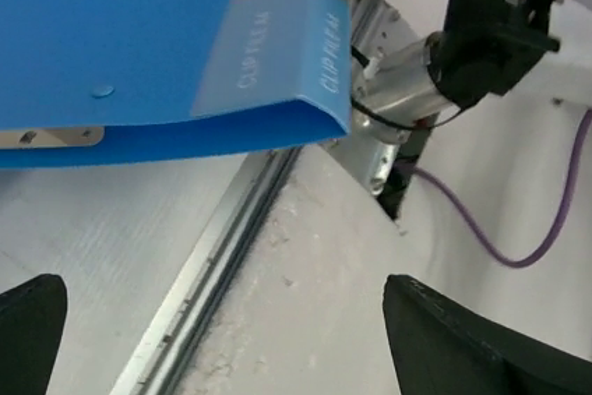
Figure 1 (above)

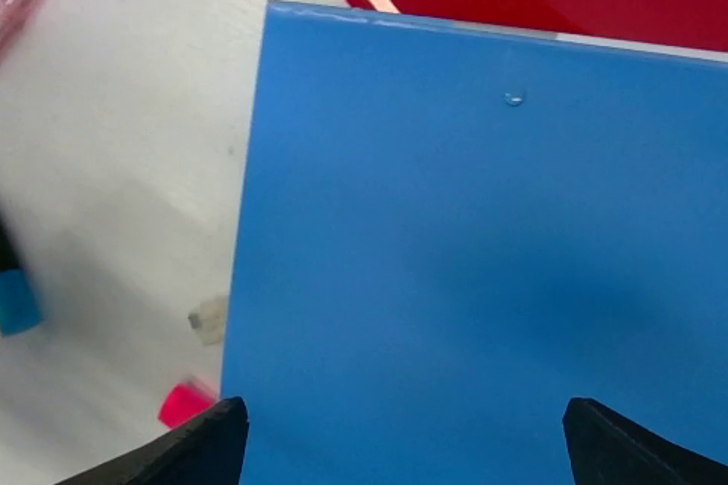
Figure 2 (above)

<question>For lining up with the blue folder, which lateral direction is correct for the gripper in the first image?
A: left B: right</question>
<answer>A</answer>
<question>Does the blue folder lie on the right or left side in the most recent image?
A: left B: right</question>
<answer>B</answer>
